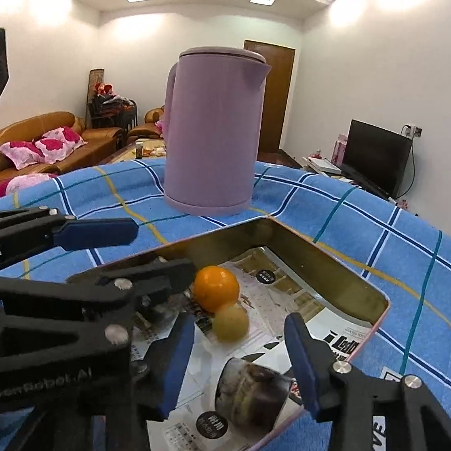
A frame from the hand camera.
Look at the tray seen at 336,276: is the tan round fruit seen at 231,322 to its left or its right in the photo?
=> left
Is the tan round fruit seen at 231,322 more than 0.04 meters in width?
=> Nope
